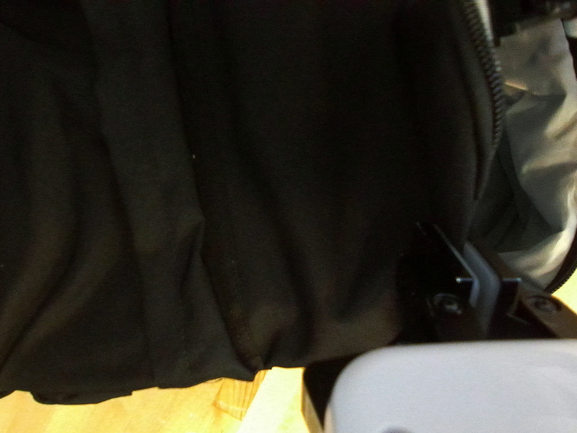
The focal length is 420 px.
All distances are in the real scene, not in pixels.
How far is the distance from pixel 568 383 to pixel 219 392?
311mm

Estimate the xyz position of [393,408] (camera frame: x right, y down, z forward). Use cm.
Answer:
(1.7, 3.2, 7.0)

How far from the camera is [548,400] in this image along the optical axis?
0.070m

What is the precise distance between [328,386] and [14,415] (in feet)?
1.207

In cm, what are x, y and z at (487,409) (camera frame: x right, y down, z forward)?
(3.2, 3.1, 6.8)

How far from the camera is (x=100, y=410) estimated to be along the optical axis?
343mm

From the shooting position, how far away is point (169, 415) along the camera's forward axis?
342 mm

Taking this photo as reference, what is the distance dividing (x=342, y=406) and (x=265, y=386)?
291 mm

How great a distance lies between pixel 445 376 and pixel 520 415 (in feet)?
0.040

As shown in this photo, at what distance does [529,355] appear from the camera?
7.9cm

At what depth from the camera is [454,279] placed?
0.399 ft

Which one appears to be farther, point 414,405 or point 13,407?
point 13,407

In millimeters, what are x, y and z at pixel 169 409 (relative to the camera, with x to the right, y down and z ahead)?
(-98, 159, 343)

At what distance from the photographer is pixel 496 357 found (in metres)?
0.079

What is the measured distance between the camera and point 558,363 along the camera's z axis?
0.254 feet

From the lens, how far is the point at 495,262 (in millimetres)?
129

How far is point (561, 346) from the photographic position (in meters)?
0.082

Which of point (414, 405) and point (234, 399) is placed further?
point (234, 399)

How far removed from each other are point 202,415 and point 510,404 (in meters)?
0.322

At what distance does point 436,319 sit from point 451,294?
0.014 meters
